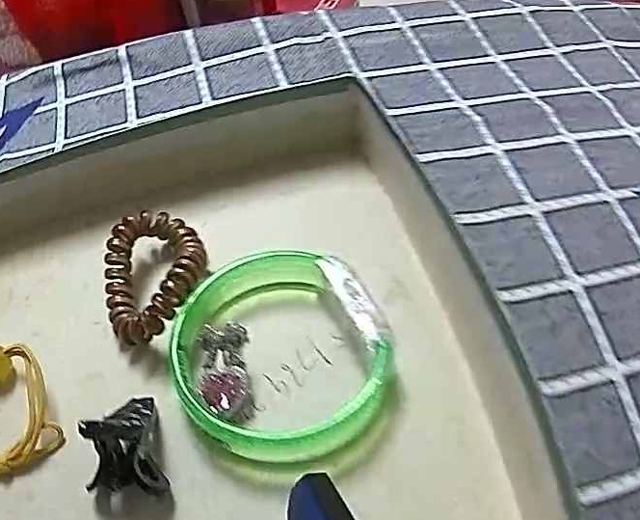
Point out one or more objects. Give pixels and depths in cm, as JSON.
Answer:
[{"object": "shallow cream tray", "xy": [479, 450], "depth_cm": 18.0}]

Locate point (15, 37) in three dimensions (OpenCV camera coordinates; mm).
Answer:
(-360, -296, 644)

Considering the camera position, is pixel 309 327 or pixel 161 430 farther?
pixel 309 327

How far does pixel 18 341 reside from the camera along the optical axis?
21.0cm

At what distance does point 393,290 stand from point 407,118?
0.350ft

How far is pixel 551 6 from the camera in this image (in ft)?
1.161

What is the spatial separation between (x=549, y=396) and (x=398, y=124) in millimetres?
148

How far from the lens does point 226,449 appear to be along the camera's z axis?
7.12 inches

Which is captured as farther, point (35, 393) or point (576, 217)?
point (576, 217)

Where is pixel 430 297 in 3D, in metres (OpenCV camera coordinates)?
(0.041, 0.013, 0.218)

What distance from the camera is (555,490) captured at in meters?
0.144

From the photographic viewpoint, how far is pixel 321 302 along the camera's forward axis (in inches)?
8.53

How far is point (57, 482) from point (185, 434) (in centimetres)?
4.7

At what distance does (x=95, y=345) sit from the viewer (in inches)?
8.17

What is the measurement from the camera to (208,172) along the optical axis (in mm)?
254

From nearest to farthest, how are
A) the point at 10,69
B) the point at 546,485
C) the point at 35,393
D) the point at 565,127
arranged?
the point at 546,485
the point at 35,393
the point at 565,127
the point at 10,69

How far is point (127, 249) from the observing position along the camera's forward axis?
217 millimetres

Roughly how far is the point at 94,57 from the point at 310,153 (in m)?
0.174
